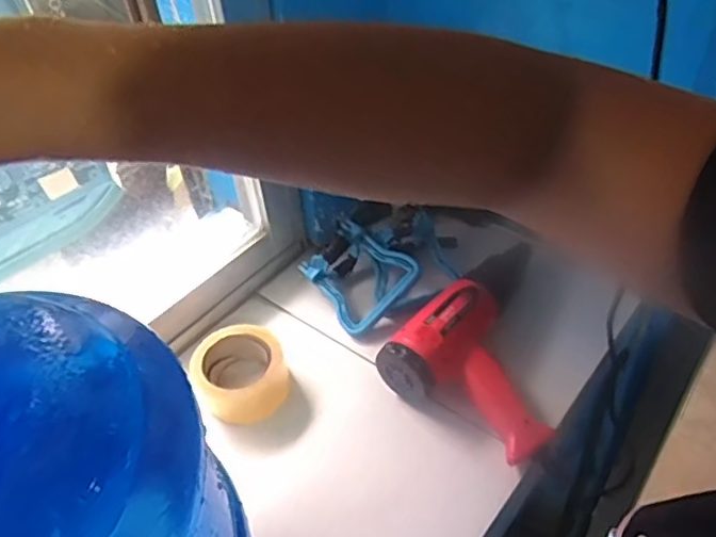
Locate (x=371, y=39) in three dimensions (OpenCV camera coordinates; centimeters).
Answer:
(0.6, -9.6, 26.2)

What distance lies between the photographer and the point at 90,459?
0.260 m

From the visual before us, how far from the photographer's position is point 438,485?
0.651 meters

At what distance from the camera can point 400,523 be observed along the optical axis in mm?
629

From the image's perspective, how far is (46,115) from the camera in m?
0.202

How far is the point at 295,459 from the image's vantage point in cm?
66.6

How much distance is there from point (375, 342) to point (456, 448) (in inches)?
6.54

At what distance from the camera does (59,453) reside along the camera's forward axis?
0.253 m

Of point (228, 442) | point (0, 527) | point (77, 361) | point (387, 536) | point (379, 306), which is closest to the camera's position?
point (0, 527)

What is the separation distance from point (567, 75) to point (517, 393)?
1.517 ft

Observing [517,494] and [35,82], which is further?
[517,494]

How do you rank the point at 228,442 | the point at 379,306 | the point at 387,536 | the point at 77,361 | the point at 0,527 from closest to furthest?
the point at 0,527, the point at 77,361, the point at 387,536, the point at 228,442, the point at 379,306

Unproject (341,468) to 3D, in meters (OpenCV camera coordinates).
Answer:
(-0.018, 0.211, 0.660)

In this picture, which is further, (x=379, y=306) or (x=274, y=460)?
(x=379, y=306)

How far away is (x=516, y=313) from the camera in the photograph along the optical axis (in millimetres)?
744

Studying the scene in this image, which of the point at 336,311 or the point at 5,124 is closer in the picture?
the point at 5,124

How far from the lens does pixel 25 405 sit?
0.263 metres

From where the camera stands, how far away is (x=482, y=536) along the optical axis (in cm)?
60.9

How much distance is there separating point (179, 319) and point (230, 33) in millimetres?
648

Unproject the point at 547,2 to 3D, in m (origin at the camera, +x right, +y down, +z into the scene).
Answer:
(0.215, -0.303, 0.714)

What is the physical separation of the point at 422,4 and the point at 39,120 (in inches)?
26.04

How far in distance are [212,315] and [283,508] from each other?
300mm

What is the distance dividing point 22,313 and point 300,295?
0.528 m
